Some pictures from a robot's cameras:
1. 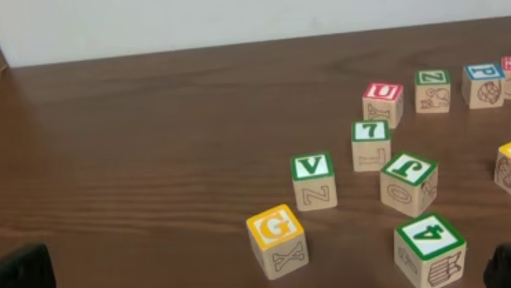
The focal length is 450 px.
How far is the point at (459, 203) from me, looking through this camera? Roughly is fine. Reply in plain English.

Around 13 inches.

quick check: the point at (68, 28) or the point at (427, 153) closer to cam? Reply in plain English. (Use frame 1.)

The point at (427, 153) sits closer.

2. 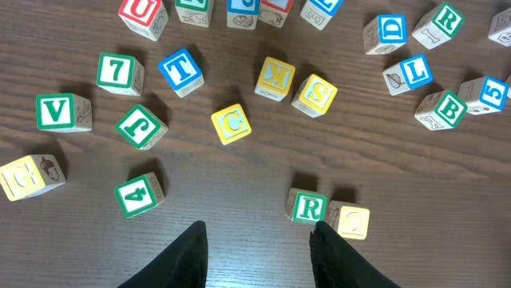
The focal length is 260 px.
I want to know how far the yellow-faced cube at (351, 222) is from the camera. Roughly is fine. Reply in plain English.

10 inches from the camera.

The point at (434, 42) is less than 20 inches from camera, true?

Yes

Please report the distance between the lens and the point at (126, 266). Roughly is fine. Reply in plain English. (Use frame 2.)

Its depth is about 10 inches.

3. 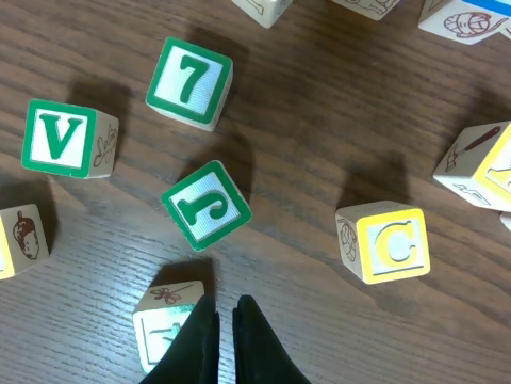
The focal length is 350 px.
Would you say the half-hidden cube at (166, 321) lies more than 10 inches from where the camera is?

No

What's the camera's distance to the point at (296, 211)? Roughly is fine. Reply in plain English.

It's 7 inches away.

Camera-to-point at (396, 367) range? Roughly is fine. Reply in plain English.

Depth: 8 inches.

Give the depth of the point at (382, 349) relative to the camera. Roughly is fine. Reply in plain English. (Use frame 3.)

The point at (382, 349) sits about 8 inches away.

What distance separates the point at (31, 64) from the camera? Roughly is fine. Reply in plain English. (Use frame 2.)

I'd estimate 10 inches.

